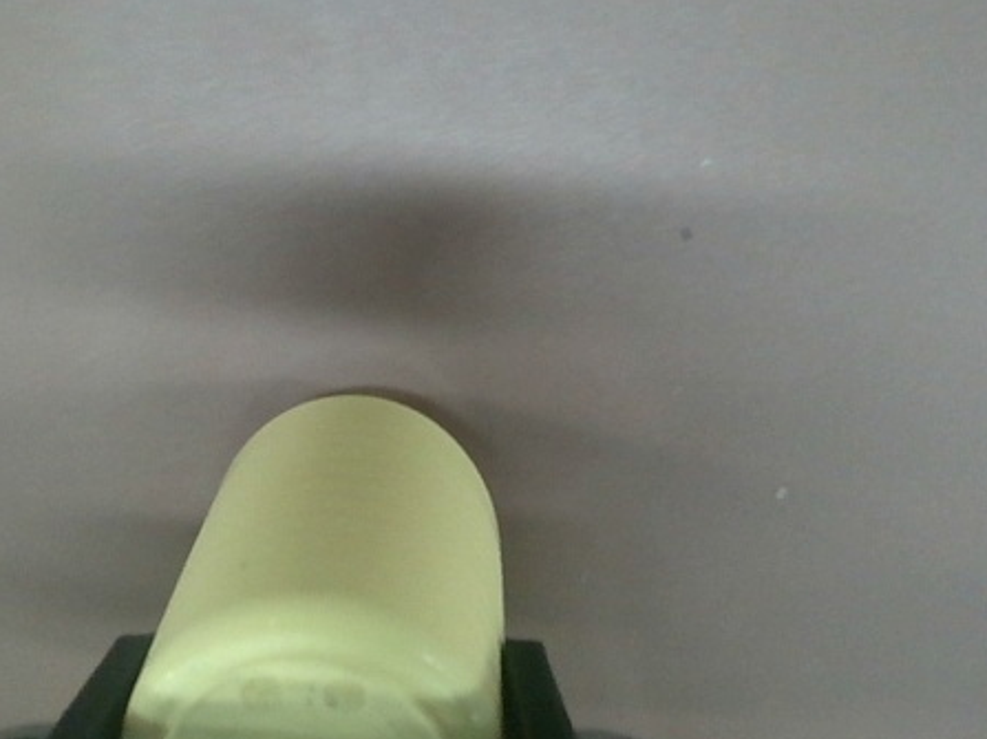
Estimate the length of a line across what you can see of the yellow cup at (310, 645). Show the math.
Physical size ≈ 5.1 cm
Opposite edges: (153, 645), (500, 645)
Size in pixels = 500 - 153 = 347 px
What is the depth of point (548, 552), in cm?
21.7
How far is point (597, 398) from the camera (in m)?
0.208
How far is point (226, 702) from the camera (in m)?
0.113
